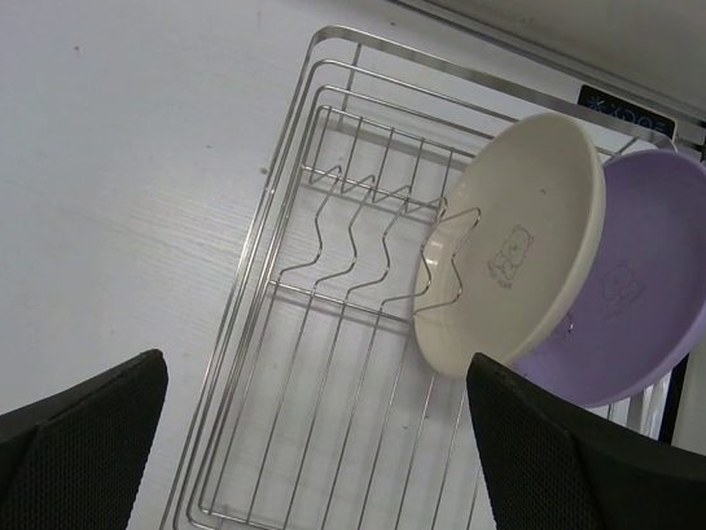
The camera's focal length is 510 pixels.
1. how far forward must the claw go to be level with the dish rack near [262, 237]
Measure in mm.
About 259 millimeters
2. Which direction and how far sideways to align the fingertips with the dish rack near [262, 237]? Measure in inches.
Left: 2.5 inches
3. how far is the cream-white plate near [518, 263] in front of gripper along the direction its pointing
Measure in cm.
About 17.6 centimeters
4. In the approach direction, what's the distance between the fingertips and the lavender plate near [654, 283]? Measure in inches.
About 6.0 inches
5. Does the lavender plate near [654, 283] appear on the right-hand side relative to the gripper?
Yes
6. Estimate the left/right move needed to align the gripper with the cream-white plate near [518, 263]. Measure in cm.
Right: 13.7 centimeters
